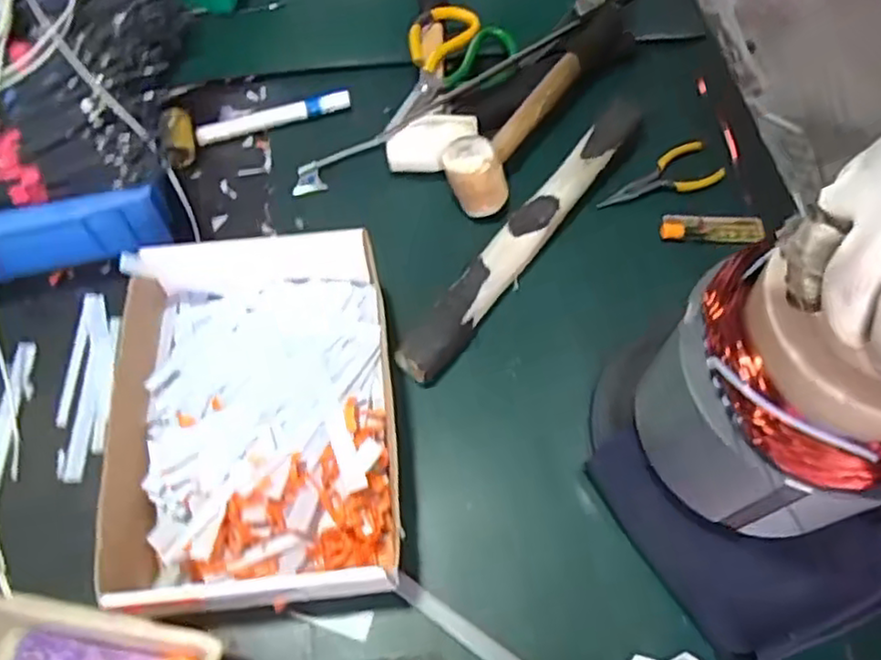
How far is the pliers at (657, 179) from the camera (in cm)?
60.4
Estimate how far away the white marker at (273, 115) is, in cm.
63.6
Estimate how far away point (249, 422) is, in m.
0.435
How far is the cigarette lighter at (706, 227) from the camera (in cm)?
58.0
